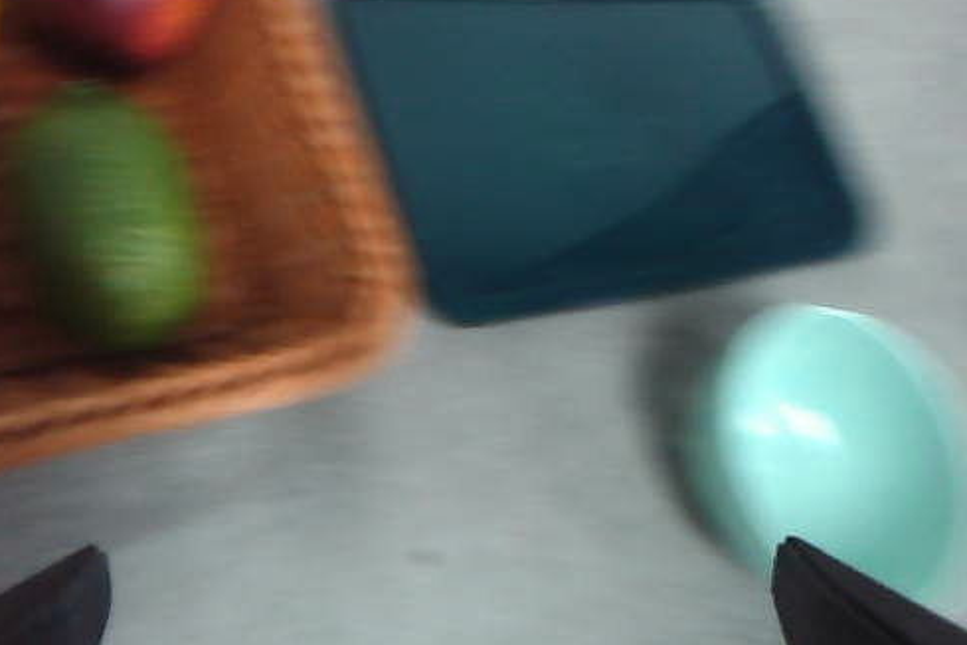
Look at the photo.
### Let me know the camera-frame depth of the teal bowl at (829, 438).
Seen from the camera, the teal bowl at (829, 438) lies at a depth of 0.402 meters.

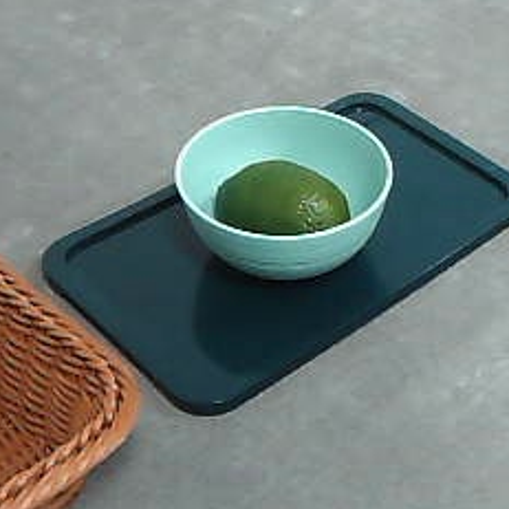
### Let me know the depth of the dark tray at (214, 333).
Seen from the camera, the dark tray at (214, 333) lies at a depth of 0.543 meters.

